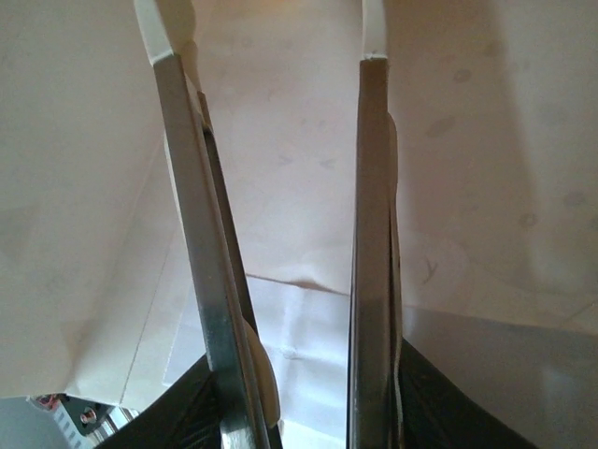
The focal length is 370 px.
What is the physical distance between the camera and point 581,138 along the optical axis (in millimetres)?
146

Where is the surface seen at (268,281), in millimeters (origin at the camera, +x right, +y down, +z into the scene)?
(-20, 33, 230)

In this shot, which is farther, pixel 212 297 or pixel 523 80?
pixel 523 80

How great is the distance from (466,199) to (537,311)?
0.190ft

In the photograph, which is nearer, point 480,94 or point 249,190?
point 480,94

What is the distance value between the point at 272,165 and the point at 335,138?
1.68 inches

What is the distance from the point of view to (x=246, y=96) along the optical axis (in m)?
0.218

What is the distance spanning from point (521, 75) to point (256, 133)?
0.137m

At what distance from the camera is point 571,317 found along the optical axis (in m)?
0.154

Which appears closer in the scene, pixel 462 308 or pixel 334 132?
pixel 462 308

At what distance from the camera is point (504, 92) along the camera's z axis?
15.7 cm

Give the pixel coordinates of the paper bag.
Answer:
[84, 187]

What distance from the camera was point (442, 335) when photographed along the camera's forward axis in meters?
0.179

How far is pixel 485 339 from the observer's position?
170 millimetres

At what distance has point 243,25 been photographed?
21.3cm

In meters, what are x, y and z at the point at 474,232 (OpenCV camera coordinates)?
(0.081, 0.002, 0.170)

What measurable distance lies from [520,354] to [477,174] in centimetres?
8.4

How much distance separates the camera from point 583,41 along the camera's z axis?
0.140m
